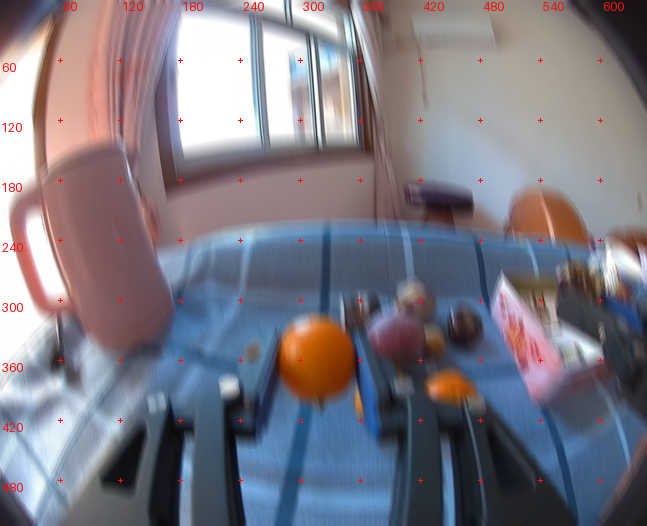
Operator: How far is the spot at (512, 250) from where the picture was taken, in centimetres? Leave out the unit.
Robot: 27.2
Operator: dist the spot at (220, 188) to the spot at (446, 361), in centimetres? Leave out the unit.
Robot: 113.6
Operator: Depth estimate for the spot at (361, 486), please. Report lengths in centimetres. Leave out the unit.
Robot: 11.0
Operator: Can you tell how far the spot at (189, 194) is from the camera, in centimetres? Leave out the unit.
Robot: 92.8
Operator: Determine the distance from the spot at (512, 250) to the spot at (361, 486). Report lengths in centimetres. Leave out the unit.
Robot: 34.5
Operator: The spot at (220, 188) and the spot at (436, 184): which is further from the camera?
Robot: spot at (436, 184)
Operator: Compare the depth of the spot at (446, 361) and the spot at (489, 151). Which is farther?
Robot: spot at (489, 151)
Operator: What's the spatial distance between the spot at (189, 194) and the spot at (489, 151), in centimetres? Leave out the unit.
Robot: 237.4
